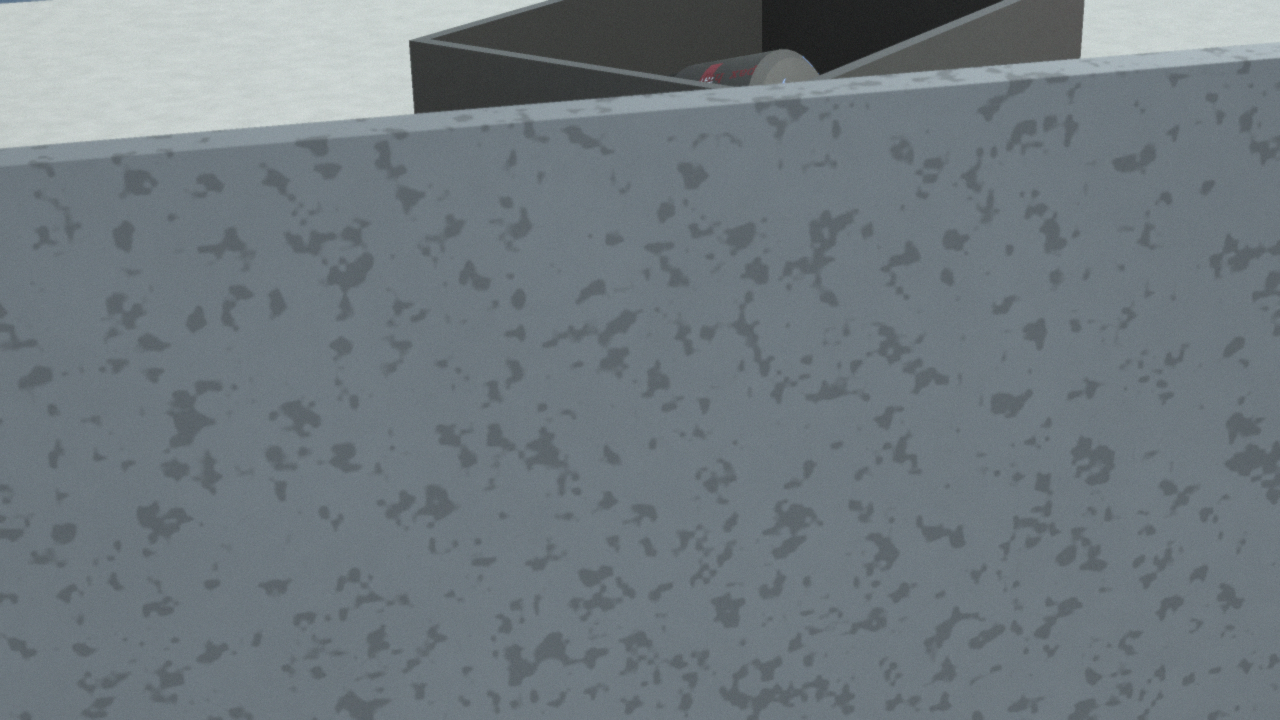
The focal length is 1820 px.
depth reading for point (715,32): 132 cm
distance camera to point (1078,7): 122 cm
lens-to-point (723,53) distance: 134 cm
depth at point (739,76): 115 cm
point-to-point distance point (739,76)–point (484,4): 409 cm
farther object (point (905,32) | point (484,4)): point (484,4)
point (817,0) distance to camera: 133 cm
